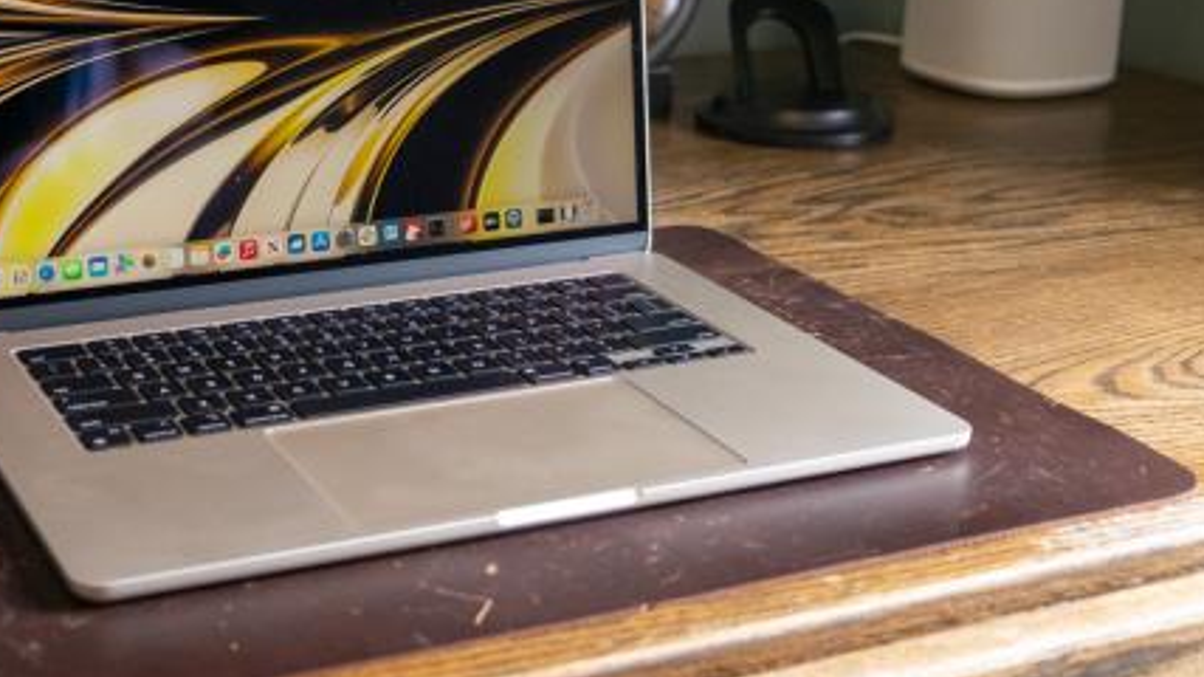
**Question:** Range to the laptop keyboard, in centimeters? Return JSON.
**Answer:** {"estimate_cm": 118.2}

**Question:** Quick one: depth of pixel (807, 376), in centimeters? Return JSON.
**Answer:** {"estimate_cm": 116.7}

**Question:** From this vantage point, how far off is pixel (1016, 289), in centimeters? Return JSON.
**Answer:** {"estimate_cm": 131.2}

**Question:** Which one is closer to the lens, the microphone stand or the brown leather desk mat, in this image? Return JSON.
**Answer:** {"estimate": "brown leather desk mat"}

**Question:** Estimate how far the laptop at (311, 159) lies from the microphone stand at (796, 15) in the physical scene. Use centimeters. Return JSON.
**Answer:** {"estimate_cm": 41.0}

**Question:** depth of the laptop at (311, 159)
Use centimeters. Return JSON.
**Answer:** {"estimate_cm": 126.7}

**Question:** Next, the distance between the brown leather desk mat at (71, 658) and the laptop keyboard at (359, 356). Use centimeters. Return JSON.
**Answer:** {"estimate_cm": 23.7}

